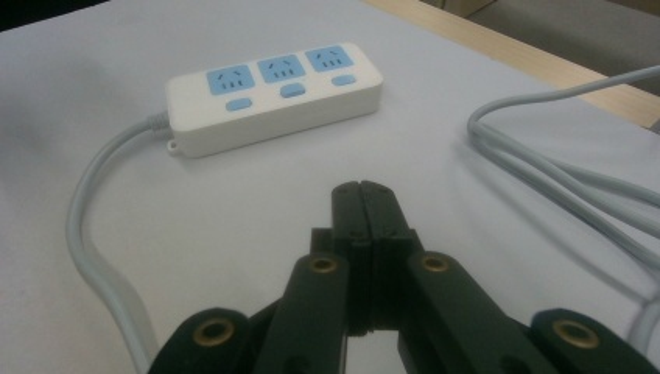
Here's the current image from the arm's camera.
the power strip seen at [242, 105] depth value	250 millimetres
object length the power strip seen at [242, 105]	163 millimetres
